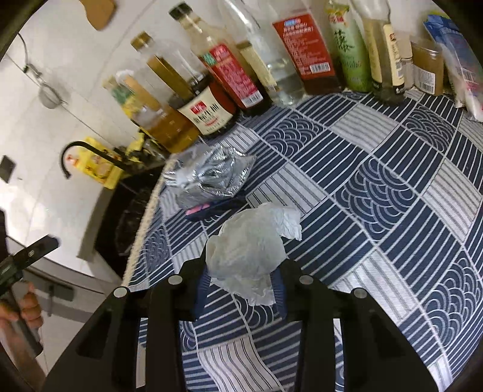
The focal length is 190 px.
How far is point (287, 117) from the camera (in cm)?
26.7
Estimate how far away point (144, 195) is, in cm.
59.0
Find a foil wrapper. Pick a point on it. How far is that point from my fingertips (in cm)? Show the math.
Where the fingertips would meet: pixel (240, 251), depth ≈ 12.9 cm
Foil wrapper: pixel (205, 173), depth ≈ 19.5 cm
Forward = object depth − fingertip depth = 19.5 − 12.9 = 6.6 cm
Right of the fingertips ≈ -3.7 cm
Down from the fingertips ≈ -6.5 cm
Total distance = √(forward² + right² + down²) = √(6.6² + (-3.7)² + (-6.5)²) = 10.0 cm
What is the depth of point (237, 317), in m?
0.17
